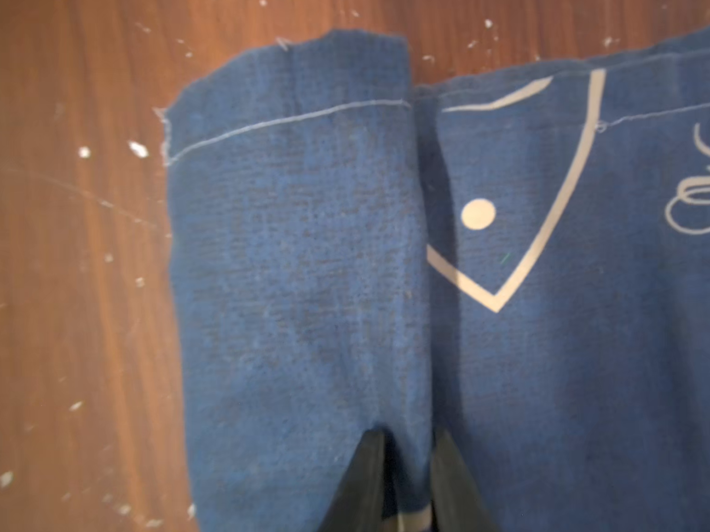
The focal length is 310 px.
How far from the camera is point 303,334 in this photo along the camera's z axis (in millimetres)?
91

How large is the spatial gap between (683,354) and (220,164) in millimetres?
170

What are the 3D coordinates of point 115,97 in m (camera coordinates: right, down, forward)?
(-0.098, -0.065, 0.139)

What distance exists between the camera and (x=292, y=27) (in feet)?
0.432

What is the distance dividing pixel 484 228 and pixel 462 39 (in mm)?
77

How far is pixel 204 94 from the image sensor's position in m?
0.099

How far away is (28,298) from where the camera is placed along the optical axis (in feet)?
0.462

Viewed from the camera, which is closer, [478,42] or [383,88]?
[383,88]

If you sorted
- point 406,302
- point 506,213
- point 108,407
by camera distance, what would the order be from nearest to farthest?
1. point 406,302
2. point 506,213
3. point 108,407

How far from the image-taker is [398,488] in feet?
0.272

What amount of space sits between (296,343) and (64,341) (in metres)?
0.111

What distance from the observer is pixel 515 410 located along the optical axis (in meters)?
0.102

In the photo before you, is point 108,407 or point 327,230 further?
point 108,407

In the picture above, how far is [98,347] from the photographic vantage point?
0.136 m

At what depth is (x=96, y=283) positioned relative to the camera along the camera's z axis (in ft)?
0.449

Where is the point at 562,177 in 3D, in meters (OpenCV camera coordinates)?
(0.075, -0.030, 0.105)

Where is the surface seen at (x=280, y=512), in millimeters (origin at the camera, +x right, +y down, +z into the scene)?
(-21, 66, 90)

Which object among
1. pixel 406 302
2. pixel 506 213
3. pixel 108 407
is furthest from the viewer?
pixel 108 407

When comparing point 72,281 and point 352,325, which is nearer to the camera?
point 352,325

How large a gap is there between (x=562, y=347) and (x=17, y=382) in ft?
0.703

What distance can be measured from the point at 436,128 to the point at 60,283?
16.0 cm

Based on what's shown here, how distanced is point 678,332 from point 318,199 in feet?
0.447

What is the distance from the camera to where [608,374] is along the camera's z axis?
0.339 feet
